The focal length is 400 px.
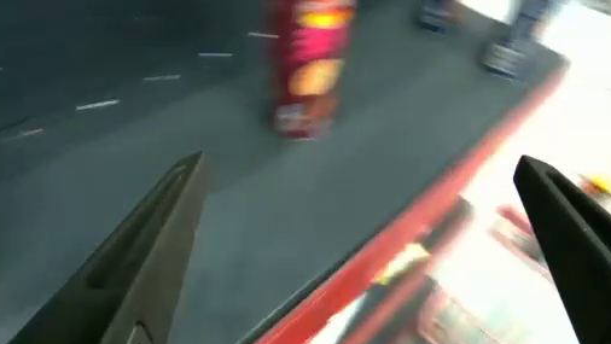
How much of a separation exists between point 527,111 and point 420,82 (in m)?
0.145

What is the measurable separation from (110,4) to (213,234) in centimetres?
24.7

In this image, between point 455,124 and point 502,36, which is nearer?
point 455,124

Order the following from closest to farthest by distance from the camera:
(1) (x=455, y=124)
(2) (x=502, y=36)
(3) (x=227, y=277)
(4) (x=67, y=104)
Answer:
(3) (x=227, y=277)
(4) (x=67, y=104)
(1) (x=455, y=124)
(2) (x=502, y=36)

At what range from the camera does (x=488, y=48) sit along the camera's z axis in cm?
59.5

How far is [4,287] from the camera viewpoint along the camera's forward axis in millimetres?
336

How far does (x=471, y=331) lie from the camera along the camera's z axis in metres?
1.114

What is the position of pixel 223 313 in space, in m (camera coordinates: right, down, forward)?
(-0.065, 0.116, 0.321)

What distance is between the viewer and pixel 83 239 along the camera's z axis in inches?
14.39

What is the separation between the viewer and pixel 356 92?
509 millimetres

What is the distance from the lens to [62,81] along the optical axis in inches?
15.42

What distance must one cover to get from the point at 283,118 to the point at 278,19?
110 mm

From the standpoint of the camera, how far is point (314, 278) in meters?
0.340

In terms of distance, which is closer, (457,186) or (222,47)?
(457,186)

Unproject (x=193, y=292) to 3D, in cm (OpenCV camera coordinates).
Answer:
(-9.2, 10.2, 33.4)

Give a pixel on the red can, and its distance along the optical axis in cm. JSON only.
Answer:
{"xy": [309, 45], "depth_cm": 36.4}

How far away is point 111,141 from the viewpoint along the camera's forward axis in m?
0.443

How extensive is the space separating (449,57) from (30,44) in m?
0.507
